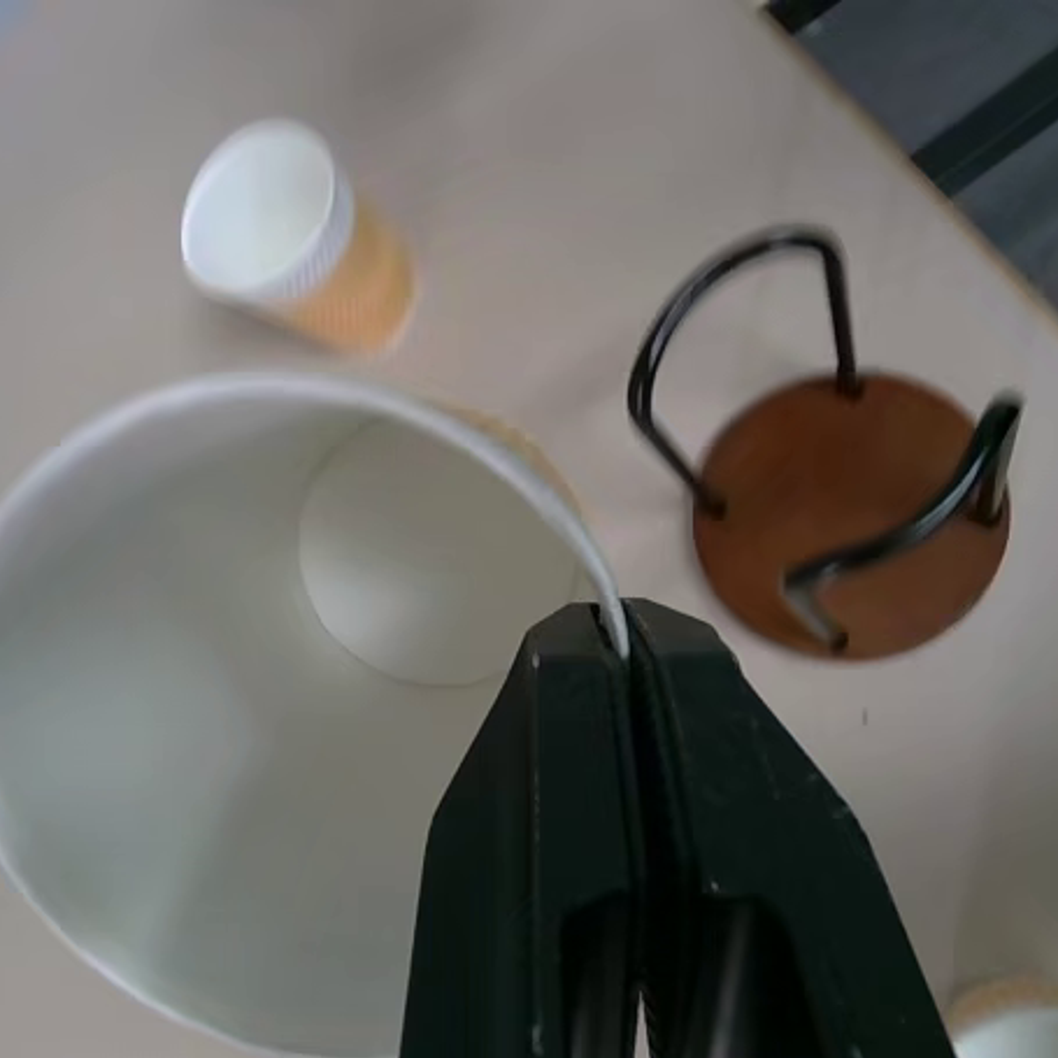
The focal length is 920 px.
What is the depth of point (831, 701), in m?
0.314
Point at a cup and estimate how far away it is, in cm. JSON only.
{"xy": [282, 242], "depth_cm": 33.6}
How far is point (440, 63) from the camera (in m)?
0.418
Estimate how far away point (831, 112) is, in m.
0.348
